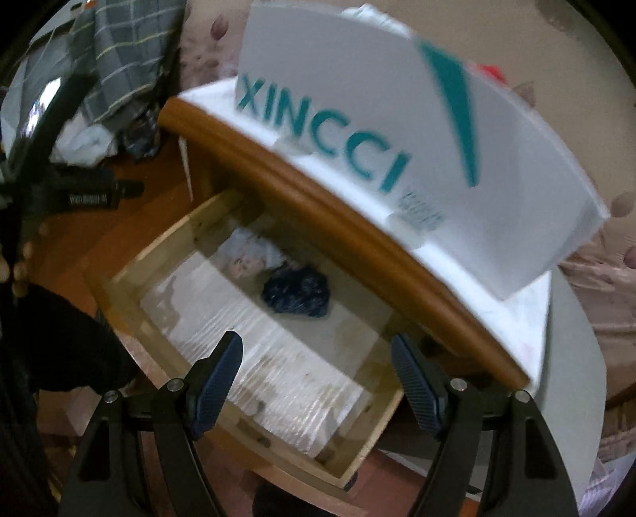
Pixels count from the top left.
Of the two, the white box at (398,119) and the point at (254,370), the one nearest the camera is the white box at (398,119).
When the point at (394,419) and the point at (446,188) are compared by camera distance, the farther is the point at (394,419).
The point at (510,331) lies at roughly 14 cm from the camera.
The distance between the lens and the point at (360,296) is 38 cm.
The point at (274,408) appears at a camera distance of 27 cm.
